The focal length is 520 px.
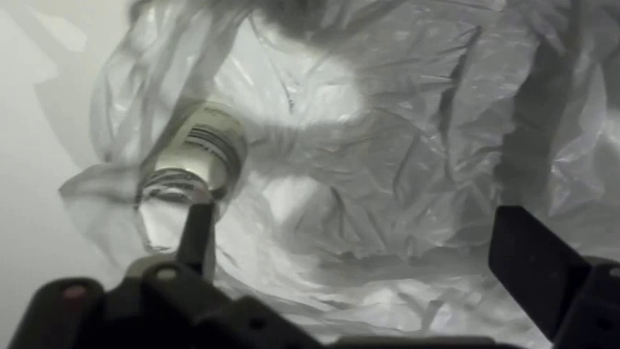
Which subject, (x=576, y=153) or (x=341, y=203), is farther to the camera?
(x=341, y=203)

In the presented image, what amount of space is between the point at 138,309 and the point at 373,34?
193 millimetres

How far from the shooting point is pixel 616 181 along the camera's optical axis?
0.249 m

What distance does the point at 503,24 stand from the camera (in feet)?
0.834

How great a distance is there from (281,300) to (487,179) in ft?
0.503

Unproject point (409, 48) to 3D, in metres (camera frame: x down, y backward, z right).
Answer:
(-0.063, -0.264, 0.049)

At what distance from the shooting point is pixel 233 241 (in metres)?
0.338

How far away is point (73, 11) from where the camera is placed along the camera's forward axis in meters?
0.265

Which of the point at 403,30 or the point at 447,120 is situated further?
the point at 447,120

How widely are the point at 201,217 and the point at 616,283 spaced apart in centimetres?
9.9

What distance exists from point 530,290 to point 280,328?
83mm

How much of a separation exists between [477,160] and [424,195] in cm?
3.6

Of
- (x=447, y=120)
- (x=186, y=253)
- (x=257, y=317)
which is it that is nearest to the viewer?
(x=257, y=317)

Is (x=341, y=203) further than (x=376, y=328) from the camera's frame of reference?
No

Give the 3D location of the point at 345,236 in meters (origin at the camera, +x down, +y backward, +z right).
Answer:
(0.039, -0.332, 0.022)

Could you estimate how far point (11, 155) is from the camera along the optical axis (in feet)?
1.053

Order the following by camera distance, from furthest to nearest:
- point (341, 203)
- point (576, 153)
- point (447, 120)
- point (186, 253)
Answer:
1. point (341, 203)
2. point (447, 120)
3. point (576, 153)
4. point (186, 253)

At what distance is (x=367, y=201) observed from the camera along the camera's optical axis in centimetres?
31.7

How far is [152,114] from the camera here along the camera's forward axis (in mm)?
217

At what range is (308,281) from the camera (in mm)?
350

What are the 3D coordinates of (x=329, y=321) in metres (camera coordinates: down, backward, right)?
(0.097, -0.351, 0.012)

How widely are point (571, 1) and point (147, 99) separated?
0.187 m

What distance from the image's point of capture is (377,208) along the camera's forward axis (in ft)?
1.046
